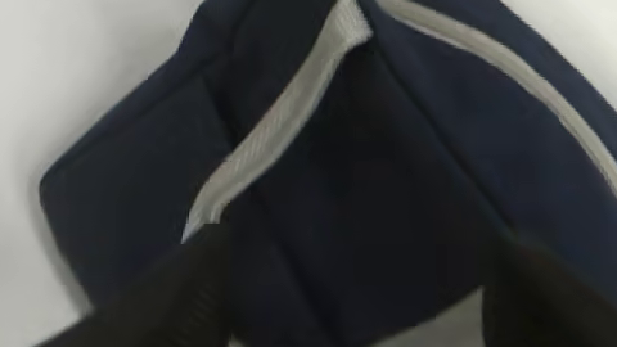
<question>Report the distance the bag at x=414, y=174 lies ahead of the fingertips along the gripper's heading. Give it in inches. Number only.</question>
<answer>3.8</answer>
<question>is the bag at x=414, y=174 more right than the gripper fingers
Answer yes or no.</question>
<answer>Yes.</answer>
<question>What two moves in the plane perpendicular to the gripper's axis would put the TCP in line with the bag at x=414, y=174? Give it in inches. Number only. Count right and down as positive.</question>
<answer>(0.7, 0.9)</answer>
